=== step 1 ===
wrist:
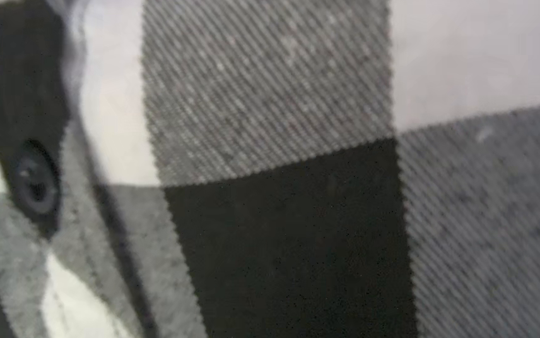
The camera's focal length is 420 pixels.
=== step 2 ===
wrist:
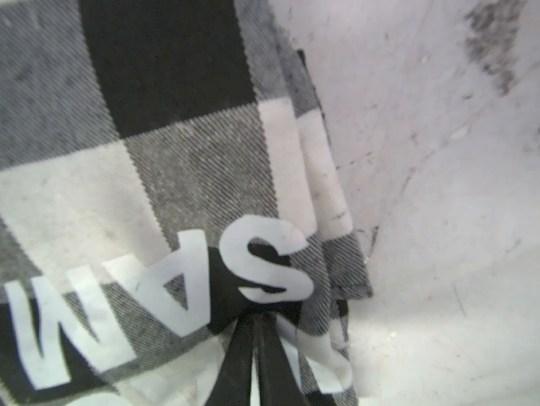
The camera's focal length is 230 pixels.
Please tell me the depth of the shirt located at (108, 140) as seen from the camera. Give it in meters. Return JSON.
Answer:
{"result_m": 0.060}
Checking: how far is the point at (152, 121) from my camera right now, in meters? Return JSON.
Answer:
{"result_m": 0.061}
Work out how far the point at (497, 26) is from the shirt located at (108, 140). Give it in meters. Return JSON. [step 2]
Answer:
{"result_m": 0.123}
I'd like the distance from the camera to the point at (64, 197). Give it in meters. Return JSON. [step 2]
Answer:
{"result_m": 0.061}
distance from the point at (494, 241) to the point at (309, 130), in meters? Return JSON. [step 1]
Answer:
{"result_m": 0.040}
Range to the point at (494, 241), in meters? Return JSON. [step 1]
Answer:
{"result_m": 0.081}
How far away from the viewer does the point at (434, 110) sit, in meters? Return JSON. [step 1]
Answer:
{"result_m": 0.080}
